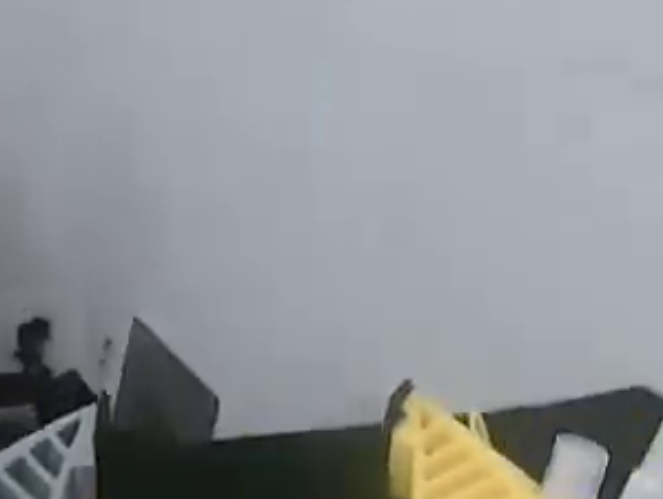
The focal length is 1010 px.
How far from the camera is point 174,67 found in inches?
56.25

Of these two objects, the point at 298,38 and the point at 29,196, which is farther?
the point at 29,196

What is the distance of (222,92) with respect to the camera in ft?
4.360

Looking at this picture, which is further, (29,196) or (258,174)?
(29,196)

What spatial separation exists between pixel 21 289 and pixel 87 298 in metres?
0.205

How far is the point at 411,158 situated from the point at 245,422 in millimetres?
472

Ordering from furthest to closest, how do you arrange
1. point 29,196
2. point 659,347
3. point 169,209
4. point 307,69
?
point 29,196
point 169,209
point 307,69
point 659,347

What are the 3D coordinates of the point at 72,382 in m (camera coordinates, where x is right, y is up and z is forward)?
(-0.473, -0.244, 1.800)

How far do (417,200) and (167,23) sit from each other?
1.950 ft

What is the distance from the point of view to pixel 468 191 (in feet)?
3.202

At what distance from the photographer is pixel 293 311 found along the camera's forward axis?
1.219 meters

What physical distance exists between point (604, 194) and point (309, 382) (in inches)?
18.55

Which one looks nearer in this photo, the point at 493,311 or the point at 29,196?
the point at 493,311

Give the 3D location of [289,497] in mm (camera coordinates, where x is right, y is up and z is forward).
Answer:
(-23, -135, 547)

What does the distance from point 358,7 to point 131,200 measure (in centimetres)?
61.1

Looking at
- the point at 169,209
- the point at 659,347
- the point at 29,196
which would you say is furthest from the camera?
the point at 29,196

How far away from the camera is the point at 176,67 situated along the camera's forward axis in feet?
4.667

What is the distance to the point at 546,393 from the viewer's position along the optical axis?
91.0cm

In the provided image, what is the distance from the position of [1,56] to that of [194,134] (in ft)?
1.700

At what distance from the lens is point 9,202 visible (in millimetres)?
1791

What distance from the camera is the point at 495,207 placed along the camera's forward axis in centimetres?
95.0

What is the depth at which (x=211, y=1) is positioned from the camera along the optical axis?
134.1 cm

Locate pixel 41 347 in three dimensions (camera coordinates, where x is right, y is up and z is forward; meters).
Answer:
(-0.558, -0.189, 1.889)
